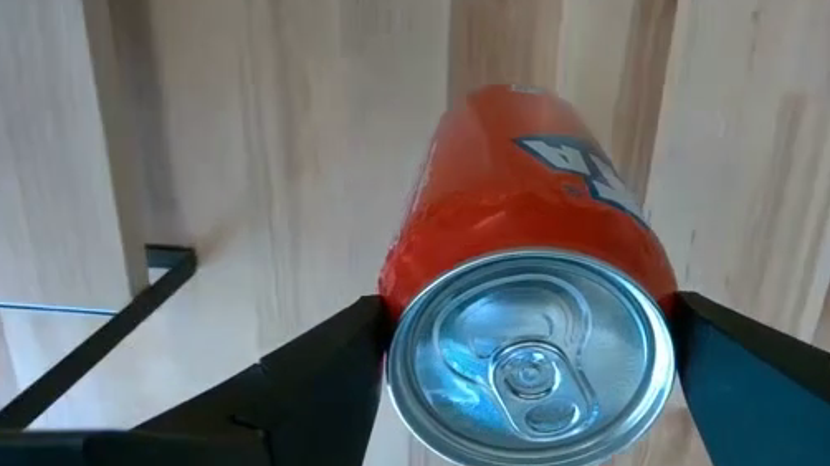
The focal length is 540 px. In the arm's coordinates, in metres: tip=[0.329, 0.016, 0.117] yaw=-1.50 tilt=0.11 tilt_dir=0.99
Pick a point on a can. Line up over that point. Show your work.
Can: pixel (529, 283)
Spot straight below the gripper: (532, 322)
Offset right in the picture ≈ -0.001 m
Offset up in the picture ≈ 0.013 m
Picture right, in the arm's axes = (cos(yaw), sin(yaw)) = (cos(-1.50), sin(-1.50)) = (0.071, -0.997)
Picture up, in the arm's axes = (-sin(yaw), cos(yaw)) = (0.997, 0.071)
Move = offset right × picture right + offset up × picture up = -0.001 × (0.071, -0.997) + 0.013 × (0.997, 0.071) = (0.013, 0.002) m
Target = tip + move = (0.329, 0.016) + (0.013, 0.002) = (0.342, 0.018) m
Distance to move = √(0.013² + 0.002²) = 0.013 m
Lined up before the move (within 0.02 m)? 0.013 < 0.02, so yes
